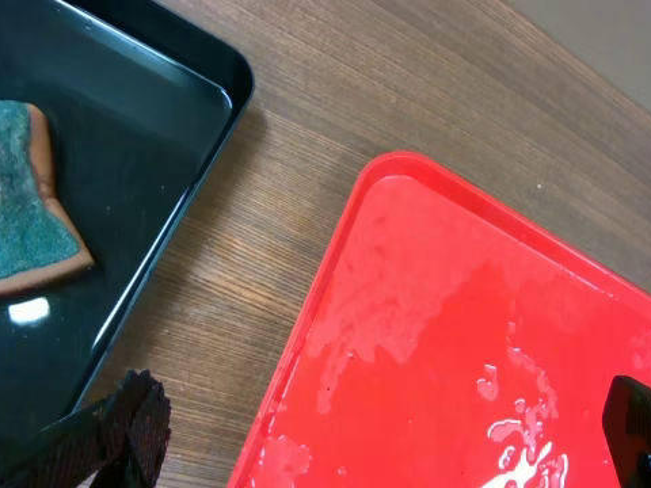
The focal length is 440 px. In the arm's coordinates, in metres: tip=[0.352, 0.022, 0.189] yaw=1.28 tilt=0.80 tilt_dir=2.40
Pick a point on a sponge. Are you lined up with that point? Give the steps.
Sponge: at (19, 248)
Where the gripper would land if lowered vertically: (250, 370)
Error right in the picture ~ -0.117 m
Error up in the picture ~ 0.057 m
Picture right, in the arm's axes = (cos(yaw), sin(yaw)) = (cos(1.28), sin(1.28)) = (0.287, 0.958)
Picture up, in the arm's axes = (-sin(yaw), cos(yaw)) = (-0.958, 0.287)
Move = error right * picture right + error up * picture up = -0.117 * (0.287, 0.958) + 0.057 * (-0.958, 0.287) = (-0.088, -0.096) m
Target = tip + move = (0.352, 0.022) + (-0.088, -0.096) = (0.264, -0.074) m
Distance to move = sqrt((-0.088)**2 + (-0.096)**2) = 0.130 m
Lined up (within 0.02 m)? 0.130 >= 0.02, so no
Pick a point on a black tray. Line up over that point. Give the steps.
Black tray: at (136, 83)
Where the gripper would land if lowered vertically: (250, 370)
Error right in the picture ~ -0.086 m
Error up in the picture ~ 0.175 m
Picture right, in the arm's axes = (cos(yaw), sin(yaw)) = (cos(1.28), sin(1.28)) = (0.287, 0.958)
Picture up, in the arm's axes = (-sin(yaw), cos(yaw)) = (-0.958, 0.287)
Move = error right * picture right + error up * picture up = -0.086 * (0.287, 0.958) + 0.175 * (-0.958, 0.287) = (-0.192, -0.032) m
Target = tip + move = (0.352, 0.022) + (-0.192, -0.032) = (0.160, -0.010) m
Distance to move = sqrt((-0.192)**2 + (-0.032)**2) = 0.195 m
Lined up before moving (within 0.02 m)? 0.195 >= 0.02, so no
